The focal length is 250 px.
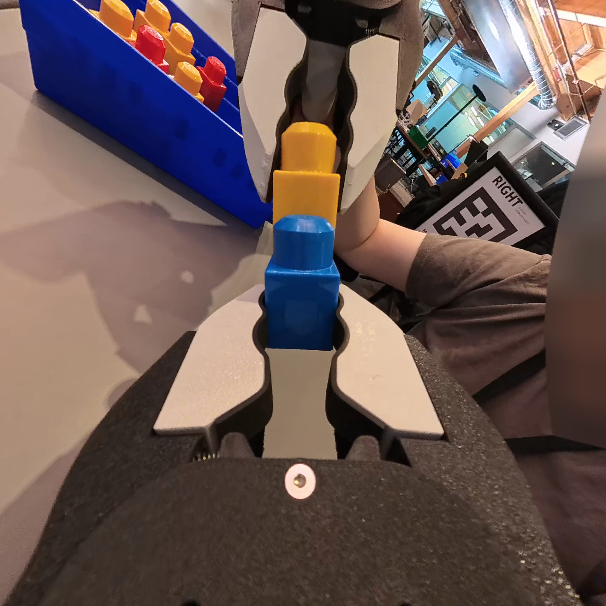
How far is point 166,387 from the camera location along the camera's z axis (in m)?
0.07

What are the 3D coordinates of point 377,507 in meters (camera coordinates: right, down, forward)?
(0.014, 0.037, 0.046)

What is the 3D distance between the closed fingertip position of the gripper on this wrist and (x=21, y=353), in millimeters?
183

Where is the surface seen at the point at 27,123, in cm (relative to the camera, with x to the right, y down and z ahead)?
(-25.9, -16.9, 23.9)

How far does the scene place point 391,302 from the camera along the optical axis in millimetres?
1883

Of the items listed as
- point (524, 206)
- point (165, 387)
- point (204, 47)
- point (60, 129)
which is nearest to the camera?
point (165, 387)

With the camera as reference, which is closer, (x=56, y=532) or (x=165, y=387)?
(x=56, y=532)

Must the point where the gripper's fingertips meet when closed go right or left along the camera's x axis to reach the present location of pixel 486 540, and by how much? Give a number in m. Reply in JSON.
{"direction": "right", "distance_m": 0.032}

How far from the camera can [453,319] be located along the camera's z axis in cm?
39.5

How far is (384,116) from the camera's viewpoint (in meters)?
0.13

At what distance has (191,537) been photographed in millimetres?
42

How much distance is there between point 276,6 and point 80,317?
0.756ft

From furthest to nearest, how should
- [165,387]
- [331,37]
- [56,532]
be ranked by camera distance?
[331,37], [165,387], [56,532]

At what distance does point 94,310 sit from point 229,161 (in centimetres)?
21.2

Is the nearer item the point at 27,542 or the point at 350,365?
the point at 350,365

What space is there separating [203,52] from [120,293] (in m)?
0.39

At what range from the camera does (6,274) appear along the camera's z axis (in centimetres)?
17.6

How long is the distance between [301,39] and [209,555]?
19.3 centimetres

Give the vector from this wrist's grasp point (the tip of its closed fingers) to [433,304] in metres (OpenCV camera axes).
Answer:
(0.214, 0.010, 0.271)

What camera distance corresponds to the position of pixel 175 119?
268mm

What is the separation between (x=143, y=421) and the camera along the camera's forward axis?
2.49 inches

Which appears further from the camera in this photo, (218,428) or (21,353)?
(21,353)

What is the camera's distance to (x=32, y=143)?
233 mm

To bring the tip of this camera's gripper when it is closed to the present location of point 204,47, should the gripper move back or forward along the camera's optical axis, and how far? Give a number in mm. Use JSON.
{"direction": "forward", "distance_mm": 226}

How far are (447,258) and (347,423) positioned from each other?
0.39 metres

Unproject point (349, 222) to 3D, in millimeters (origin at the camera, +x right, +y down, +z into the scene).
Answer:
(71, -124, 393)

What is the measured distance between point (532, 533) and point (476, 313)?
38.3 cm
